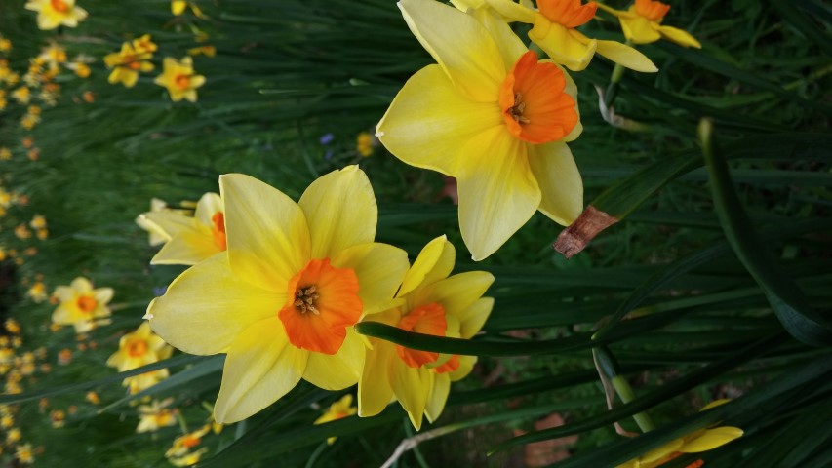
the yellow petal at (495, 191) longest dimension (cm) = 4.1
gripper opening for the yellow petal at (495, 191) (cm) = 2.6
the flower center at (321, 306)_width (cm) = 2.7
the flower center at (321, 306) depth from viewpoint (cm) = 28.7
